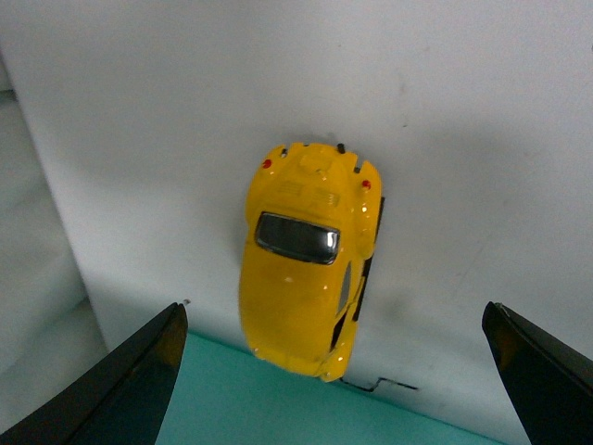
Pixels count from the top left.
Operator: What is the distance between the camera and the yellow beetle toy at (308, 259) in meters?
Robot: Approx. 0.105m
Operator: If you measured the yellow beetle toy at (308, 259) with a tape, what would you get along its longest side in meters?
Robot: Approx. 0.076m
